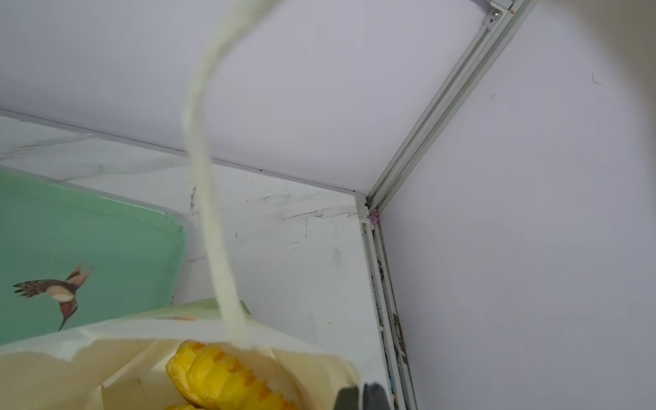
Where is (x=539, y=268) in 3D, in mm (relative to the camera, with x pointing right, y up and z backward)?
(236, -66, -367)

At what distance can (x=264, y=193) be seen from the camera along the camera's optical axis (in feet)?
1.89

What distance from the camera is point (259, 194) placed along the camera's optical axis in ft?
1.88

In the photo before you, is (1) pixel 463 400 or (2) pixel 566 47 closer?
(2) pixel 566 47

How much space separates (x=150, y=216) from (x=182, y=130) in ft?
0.49

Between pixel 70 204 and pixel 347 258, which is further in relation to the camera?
pixel 347 258

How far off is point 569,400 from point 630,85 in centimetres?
29.0

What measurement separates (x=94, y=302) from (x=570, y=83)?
0.56 m

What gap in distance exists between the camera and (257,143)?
0.59 metres

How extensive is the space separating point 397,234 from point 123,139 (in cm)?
46.2

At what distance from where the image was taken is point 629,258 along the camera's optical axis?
0.29 meters

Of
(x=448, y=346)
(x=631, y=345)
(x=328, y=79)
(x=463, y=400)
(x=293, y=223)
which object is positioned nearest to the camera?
(x=631, y=345)

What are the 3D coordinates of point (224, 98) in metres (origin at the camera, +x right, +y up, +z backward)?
(-0.149, 0.145, -0.522)

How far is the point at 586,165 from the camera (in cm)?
33.5

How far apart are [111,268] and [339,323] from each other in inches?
11.29

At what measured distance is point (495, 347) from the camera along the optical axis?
0.40 meters

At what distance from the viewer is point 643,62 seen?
298 millimetres

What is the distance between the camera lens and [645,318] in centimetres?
27.0

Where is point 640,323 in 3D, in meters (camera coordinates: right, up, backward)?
(0.267, -0.095, -0.273)

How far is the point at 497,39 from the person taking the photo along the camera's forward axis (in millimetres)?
459

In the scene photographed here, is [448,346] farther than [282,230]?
No

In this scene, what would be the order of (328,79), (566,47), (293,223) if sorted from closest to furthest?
(566,47) → (328,79) → (293,223)

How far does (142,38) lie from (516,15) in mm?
476
